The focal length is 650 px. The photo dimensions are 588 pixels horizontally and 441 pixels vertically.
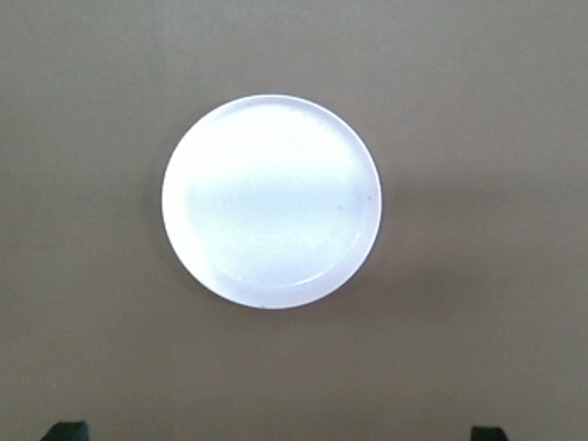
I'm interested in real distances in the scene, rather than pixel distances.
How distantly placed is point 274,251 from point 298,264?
2.4cm

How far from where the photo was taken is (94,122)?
1.824ft

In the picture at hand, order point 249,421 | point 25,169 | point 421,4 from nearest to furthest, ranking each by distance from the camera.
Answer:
point 421,4
point 25,169
point 249,421

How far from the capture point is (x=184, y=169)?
1.822 feet

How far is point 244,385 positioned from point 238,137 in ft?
0.75

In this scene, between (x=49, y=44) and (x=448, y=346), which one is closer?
(x=49, y=44)

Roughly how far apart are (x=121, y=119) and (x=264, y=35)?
0.462ft

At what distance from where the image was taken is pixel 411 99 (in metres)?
0.55

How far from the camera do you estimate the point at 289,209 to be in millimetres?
566

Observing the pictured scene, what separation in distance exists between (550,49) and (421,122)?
0.410ft

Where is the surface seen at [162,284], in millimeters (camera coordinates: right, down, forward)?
(-116, 57, 587)

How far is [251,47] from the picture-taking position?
1.768 ft

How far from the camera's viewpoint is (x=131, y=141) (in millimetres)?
559

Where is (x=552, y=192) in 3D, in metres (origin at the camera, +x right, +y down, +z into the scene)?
(0.229, -0.024, 0.560)

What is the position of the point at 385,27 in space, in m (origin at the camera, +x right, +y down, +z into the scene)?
(0.076, -0.161, 0.532)

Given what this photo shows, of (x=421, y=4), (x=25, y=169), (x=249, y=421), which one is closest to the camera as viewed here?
(x=421, y=4)

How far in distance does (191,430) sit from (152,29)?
14.37 inches

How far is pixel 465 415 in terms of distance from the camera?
60.9 cm

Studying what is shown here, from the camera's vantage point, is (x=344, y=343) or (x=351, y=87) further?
(x=344, y=343)

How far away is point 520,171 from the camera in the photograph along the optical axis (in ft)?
1.83

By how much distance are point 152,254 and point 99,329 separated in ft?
0.29

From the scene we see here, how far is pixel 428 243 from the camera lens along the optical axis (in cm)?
57.3
